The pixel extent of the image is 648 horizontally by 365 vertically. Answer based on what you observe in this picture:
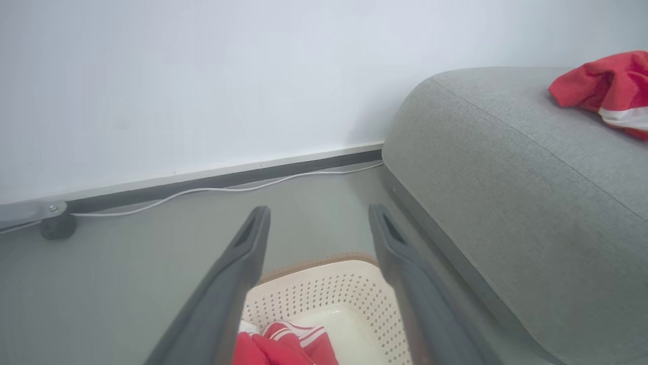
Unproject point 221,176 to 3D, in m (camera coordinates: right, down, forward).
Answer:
(-0.282, -0.047, 0.662)

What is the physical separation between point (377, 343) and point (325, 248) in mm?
223

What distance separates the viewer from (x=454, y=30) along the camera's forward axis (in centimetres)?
61.8

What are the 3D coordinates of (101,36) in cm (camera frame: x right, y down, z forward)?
(-36.9, -25.7, 37.7)

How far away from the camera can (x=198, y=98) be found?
1.668 feet

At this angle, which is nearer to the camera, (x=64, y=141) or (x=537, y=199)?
(x=537, y=199)

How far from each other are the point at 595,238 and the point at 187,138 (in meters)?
0.725

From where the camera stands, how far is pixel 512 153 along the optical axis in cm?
36.7

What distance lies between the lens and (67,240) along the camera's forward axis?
20.66 inches

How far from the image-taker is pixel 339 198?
27.91 inches

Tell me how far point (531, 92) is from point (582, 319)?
359 millimetres

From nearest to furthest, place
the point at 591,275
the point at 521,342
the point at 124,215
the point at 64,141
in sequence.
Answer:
1. the point at 591,275
2. the point at 521,342
3. the point at 64,141
4. the point at 124,215

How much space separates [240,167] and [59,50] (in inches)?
15.55

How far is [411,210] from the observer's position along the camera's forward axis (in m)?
0.629

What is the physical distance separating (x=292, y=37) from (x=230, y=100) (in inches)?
7.30

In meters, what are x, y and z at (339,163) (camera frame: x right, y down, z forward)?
(0.041, -0.098, 0.806)

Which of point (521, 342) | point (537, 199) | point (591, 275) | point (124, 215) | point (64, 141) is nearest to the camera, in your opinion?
point (591, 275)

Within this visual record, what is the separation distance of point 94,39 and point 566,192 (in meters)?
0.739

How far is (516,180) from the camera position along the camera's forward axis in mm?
360

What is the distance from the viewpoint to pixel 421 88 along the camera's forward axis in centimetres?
52.7

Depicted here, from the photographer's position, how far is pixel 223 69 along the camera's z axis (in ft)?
1.601

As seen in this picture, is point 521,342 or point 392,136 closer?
point 521,342
